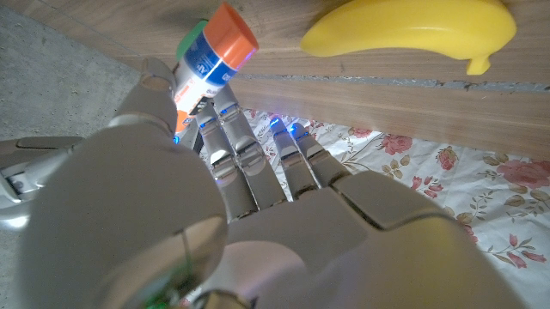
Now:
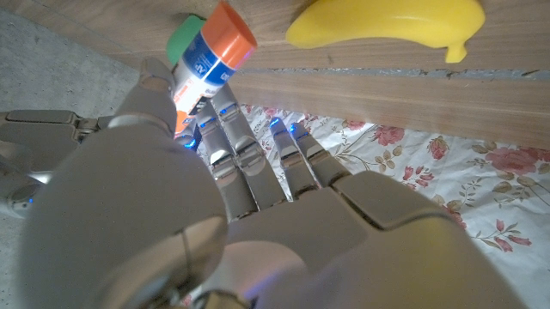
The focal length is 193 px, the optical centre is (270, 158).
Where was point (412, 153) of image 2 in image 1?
[420, 163]
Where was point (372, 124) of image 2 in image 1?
[379, 133]
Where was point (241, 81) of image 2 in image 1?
[246, 86]
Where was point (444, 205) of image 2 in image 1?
[454, 217]
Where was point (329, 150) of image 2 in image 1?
[333, 155]
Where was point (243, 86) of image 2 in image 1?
[249, 91]
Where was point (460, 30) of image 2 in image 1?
[488, 42]
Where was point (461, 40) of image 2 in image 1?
[488, 52]
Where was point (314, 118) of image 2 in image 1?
[320, 124]
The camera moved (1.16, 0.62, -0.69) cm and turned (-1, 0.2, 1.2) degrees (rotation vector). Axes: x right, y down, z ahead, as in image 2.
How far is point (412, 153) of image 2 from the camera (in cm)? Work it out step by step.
In image 1: (420, 163)
Lens distortion: small
Without the rotation = (420, 163) rotated by (1, -0.2, -1.2) degrees = (419, 156)
Shift in x = 419 - 412 = 7 px, too small to triangulate
Depth by eye ≈ 44.4 cm
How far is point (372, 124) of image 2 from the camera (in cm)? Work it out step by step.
In image 1: (379, 133)
Lens distortion: small
Without the rotation = (379, 133) rotated by (1, -0.2, -1.2) degrees = (378, 127)
Shift in x = 378 - 372 = 6 px, too small to triangulate
Depth by eye ≈ 50.4 cm
